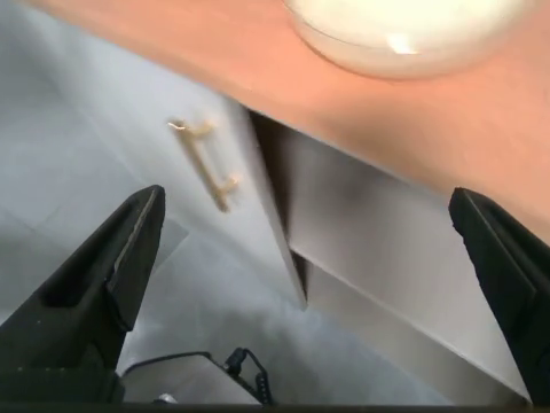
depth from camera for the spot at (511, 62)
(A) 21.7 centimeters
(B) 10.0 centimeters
A
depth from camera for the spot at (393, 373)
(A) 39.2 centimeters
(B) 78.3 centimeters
B
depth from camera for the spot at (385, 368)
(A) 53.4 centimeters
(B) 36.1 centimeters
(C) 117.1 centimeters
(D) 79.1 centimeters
D
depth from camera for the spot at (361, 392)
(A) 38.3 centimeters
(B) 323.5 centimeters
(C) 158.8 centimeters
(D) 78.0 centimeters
D
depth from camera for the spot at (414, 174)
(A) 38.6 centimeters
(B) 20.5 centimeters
B
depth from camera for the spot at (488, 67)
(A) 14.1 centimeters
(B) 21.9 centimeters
B
